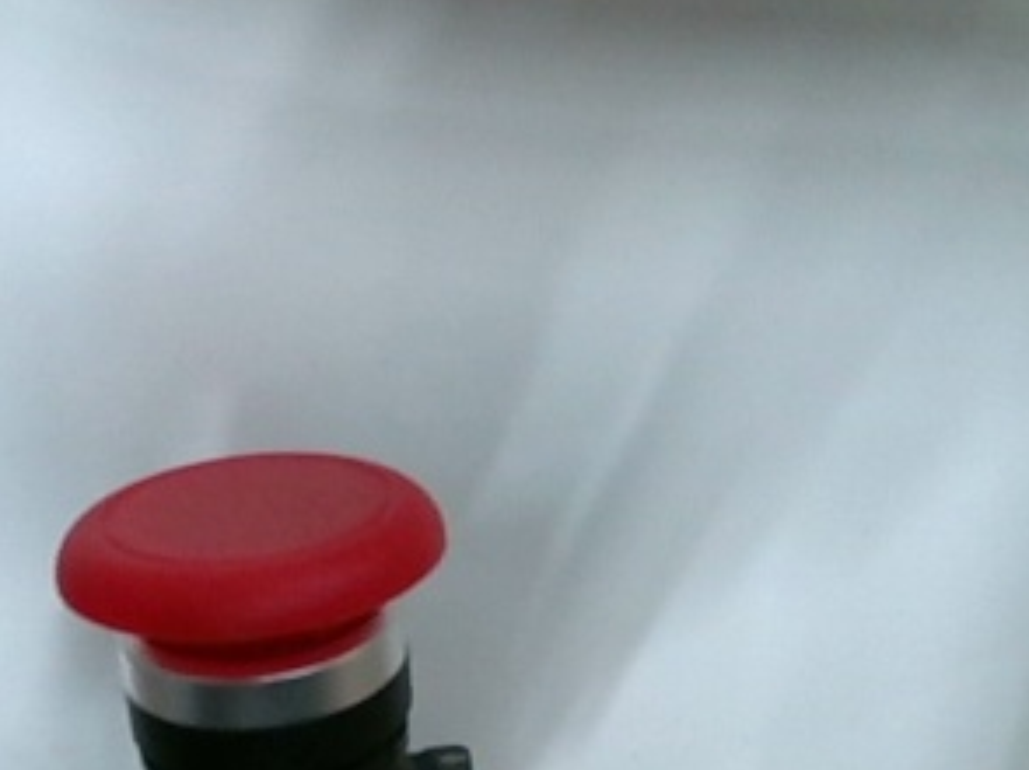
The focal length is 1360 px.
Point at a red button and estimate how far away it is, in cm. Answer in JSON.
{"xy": [250, 568], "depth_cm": 12.7}
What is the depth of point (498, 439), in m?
0.149
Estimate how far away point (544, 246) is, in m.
0.143
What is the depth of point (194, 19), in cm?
12.9
